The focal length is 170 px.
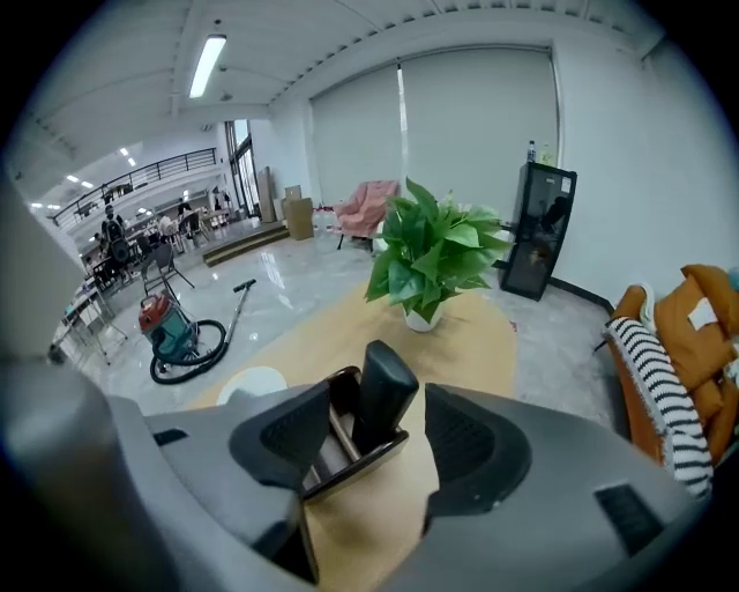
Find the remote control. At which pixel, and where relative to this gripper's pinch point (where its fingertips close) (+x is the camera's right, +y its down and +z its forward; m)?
(381, 387), offset (0.014, 0.008, 0.003)

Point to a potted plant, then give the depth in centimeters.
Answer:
(433, 260), 18.9 centimeters

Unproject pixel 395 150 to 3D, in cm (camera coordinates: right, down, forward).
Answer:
(30.8, -188.6, 185.8)

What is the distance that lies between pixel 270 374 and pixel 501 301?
5.074 feet

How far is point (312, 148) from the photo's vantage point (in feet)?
7.989

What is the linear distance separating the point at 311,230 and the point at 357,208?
112.5 cm

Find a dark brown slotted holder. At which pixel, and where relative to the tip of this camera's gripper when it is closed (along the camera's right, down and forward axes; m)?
(348, 454), offset (-0.016, 0.099, 0.026)

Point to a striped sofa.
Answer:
(657, 376)

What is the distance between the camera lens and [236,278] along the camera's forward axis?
5.942 feet

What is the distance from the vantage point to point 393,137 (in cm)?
176.8

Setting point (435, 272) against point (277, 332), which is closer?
point (435, 272)

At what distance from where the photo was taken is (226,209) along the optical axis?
5181 mm

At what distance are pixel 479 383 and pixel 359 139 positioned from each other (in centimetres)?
301.1

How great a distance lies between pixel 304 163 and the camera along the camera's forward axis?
99.95 inches

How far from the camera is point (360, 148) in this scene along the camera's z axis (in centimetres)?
207.8

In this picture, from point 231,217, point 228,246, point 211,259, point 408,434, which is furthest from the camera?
point 231,217

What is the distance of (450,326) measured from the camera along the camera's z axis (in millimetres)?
414

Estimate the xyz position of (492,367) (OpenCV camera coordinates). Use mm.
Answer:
(252, 147, 306)

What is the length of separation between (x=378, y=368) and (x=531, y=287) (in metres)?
1.715

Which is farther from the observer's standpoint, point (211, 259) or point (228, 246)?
point (228, 246)

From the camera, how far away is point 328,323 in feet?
1.461
